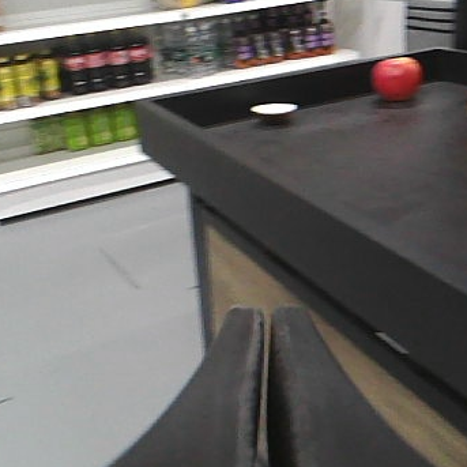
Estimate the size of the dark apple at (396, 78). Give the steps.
Real span ≈ 9.8 cm
Opposite edges: (372, 78), (421, 78)
Apparent span = 421 − 372 = 49 px
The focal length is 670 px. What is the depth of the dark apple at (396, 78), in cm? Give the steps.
Distance from the camera = focal length × real span ÷ apparent span = 670 × 9.8 ÷ 49 = 134.0 cm
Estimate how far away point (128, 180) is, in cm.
292.2
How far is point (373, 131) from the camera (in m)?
1.178
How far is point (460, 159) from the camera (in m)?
1.006
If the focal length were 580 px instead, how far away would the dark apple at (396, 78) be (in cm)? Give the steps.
Distance from the camera = focal length × real span ÷ apparent span = 580 × 9.8 ÷ 49 = 116.0 cm
